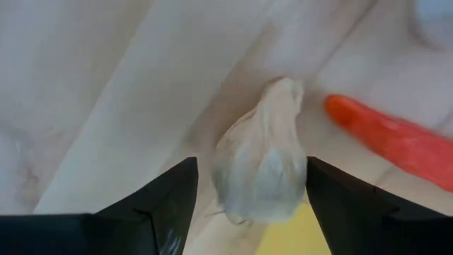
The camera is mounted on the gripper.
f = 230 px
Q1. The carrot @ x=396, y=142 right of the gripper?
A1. Yes

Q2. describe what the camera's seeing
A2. A whitish, garlic-like bulb sits between two dark gripper fingers, with a long red-orange object to the right and a flat yellow item below, all on a pale wood-look surface.

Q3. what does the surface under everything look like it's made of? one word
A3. Wood

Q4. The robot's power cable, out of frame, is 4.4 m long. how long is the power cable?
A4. The power cable is 4.4 m long.

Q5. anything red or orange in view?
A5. Yes, on the right side.

